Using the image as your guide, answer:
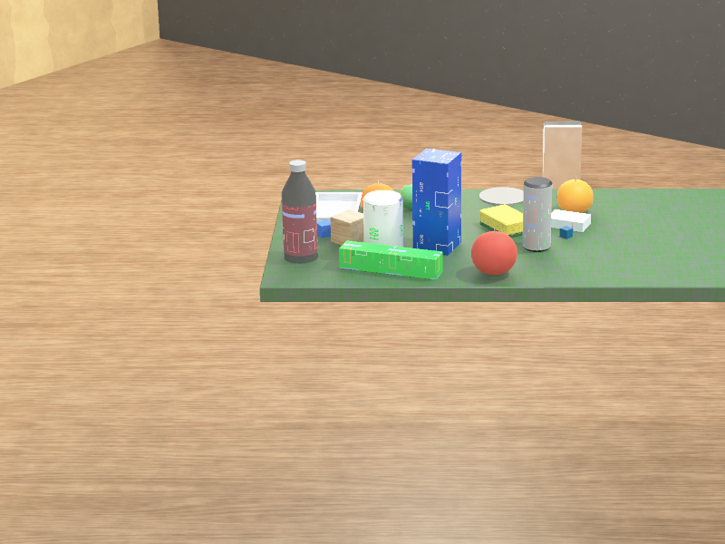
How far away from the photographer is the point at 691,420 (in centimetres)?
401.2

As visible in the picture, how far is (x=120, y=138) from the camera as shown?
603.7 centimetres

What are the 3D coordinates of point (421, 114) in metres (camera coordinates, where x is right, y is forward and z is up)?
(0.214, 6.224, 0.567)

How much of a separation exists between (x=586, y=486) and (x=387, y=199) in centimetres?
91.4

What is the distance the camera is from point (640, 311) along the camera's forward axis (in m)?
4.588

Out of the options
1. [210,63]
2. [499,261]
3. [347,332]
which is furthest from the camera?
[210,63]

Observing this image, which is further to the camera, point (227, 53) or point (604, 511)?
point (227, 53)

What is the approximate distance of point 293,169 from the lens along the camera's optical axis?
3161 millimetres

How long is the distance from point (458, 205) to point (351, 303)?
4.781ft

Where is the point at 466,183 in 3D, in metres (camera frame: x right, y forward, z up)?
(0.333, 5.539, 0.284)

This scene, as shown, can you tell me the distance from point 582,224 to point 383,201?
0.408 metres

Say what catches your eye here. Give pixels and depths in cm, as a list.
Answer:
- box (437, 200): 320.1 cm
- can (383, 218): 319.7 cm

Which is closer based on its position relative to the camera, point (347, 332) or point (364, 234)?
point (364, 234)

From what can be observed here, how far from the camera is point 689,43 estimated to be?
575.4 centimetres

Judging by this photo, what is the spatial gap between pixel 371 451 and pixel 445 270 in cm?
85.1

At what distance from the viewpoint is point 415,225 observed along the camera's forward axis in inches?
127.52

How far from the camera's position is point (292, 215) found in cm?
317.8

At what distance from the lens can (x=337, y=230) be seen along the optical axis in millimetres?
3287
